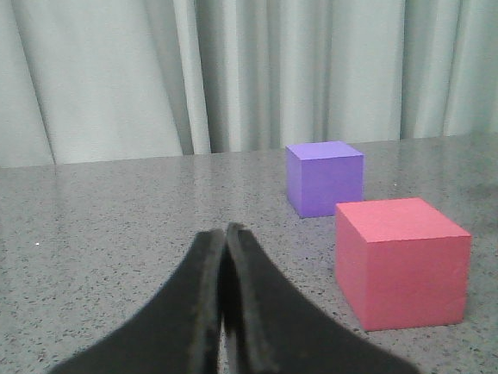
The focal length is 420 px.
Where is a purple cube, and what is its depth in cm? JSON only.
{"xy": [324, 170], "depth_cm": 40.3}
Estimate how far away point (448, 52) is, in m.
0.657
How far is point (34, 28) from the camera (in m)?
0.619
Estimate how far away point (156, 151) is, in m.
0.673
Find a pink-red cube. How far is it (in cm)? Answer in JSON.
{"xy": [403, 254], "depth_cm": 24.2}
